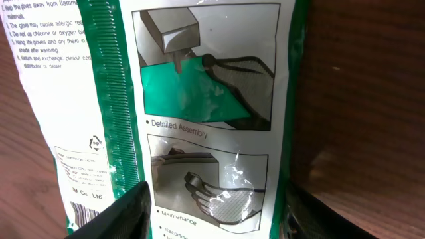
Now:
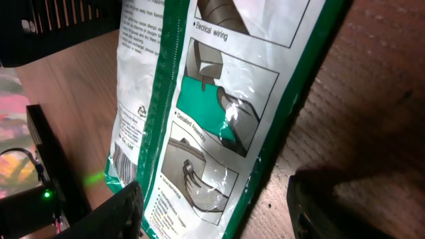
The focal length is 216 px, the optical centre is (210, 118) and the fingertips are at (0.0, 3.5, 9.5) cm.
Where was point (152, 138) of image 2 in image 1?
[125, 171]
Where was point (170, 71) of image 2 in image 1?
[118, 71]
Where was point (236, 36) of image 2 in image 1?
out of view
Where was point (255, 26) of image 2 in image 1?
out of view
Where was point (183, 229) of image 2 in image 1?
out of view
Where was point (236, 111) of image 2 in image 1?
[240, 77]
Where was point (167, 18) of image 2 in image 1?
[84, 1]
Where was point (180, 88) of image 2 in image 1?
[141, 87]
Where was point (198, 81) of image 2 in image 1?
[166, 64]
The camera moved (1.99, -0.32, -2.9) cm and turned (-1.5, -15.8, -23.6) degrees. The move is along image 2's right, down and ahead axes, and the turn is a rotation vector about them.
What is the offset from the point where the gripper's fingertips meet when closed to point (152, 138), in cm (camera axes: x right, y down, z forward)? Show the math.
Same point in image 1: (125, 171)
Lens distortion: small
Without the rotation = (125, 171) rotated by (1.5, 15.8, 23.6) degrees = (176, 138)
Disparity in x = 176 − 152 = 24 px
Pixels from centre = 176 − 210 = -34 px
Depth = (focal length × move right − pixels from centre × move ahead) / disparity = (216 × 1.99 − (-34) × (-2.9)) / 24 = (429.84 − 98.6) / 24 = 331.24 / 24 = 13.8 cm
Right of the camera = (x − centre x) × depth / focal length = (152 − 210) × 13.8 / 216 = -3.7 cm
Down from the camera = (y − centre y) × depth / focal length = (138 − 118) × 13.8 / 216 = 1.3 cm
Offset = (right, down, depth) − fingertips = (-3.7, 1.3, 13.8) − (0.0, 3.5, 9.5) = (-3.7, -2.2, 4.3) cm
Between the fingers? no
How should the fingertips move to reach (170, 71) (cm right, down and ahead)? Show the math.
Same point in image 1: (118, 71)
Lens distortion: small
Without the rotation = (118, 71) rotated by (1.5, 15.8, 23.6) degrees = (206, 49)
Disparity in x = 206 − 170 = 36 px
Pixels from centre = 206 − 210 = -4 px
Depth = (focal length × move right − pixels from centre × move ahead) / disparity = (216 × 1.99 − (-4) × (-2.9)) / 36 = (429.84 − 11.6) / 36 = 418.24 / 36 = 11.6 cm
Right of the camera = (x − centre x) × depth / focal length = (170 − 210) × 11.6 / 216 = -2.1 cm
Down from the camera = (y − centre y) × depth / focal length = (71 − 118) × 11.6 / 216 = -2.5 cm
Offset = (right, down, depth) − fingertips = (-2.1, -2.5, 11.6) − (0.0, 3.5, 9.5) = (-2.1, -6.0, 2.1) cm
Between the fingers? no
